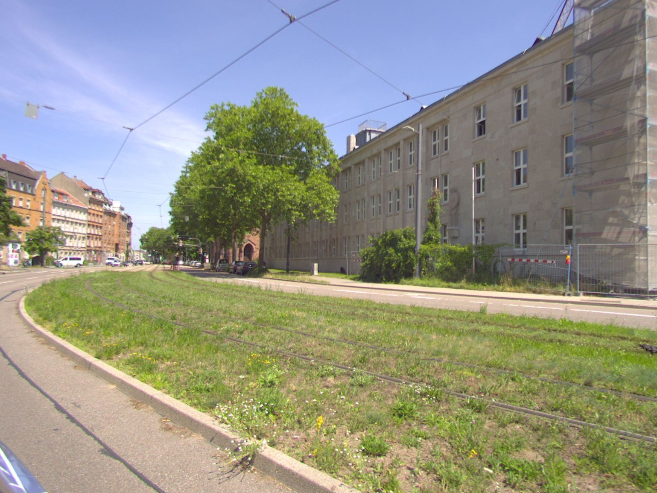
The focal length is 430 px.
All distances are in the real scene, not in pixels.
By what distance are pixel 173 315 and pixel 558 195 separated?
18.8 metres

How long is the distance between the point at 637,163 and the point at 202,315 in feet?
53.9

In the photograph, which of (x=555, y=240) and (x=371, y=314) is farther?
(x=555, y=240)

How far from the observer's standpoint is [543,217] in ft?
70.5

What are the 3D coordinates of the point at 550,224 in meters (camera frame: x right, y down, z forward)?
(9.81, -0.97, 18.46)

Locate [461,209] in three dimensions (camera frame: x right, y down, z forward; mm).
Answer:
(8712, -2348, 27504)

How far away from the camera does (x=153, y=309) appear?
38.6 ft

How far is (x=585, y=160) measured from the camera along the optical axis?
18.2m

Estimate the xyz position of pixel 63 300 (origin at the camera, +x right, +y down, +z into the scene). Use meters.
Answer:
(-8.28, 1.66, 13.60)

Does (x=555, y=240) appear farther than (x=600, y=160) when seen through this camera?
Yes

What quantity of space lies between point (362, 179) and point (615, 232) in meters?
28.1

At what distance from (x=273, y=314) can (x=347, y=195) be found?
35.8 meters

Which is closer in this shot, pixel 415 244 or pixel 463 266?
pixel 463 266

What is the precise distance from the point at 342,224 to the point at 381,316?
3638 cm

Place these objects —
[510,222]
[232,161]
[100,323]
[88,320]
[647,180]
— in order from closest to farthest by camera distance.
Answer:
[100,323], [88,320], [647,180], [510,222], [232,161]

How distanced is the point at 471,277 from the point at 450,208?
8153 mm

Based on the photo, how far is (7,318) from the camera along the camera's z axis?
10.8m

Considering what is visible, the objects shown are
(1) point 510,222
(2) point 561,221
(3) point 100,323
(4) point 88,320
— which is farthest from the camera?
(1) point 510,222

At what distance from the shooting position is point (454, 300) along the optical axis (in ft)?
54.2

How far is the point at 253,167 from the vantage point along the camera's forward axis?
3429cm

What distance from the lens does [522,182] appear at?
75.7 ft

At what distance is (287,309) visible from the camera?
12.1m

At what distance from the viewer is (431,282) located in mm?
22399
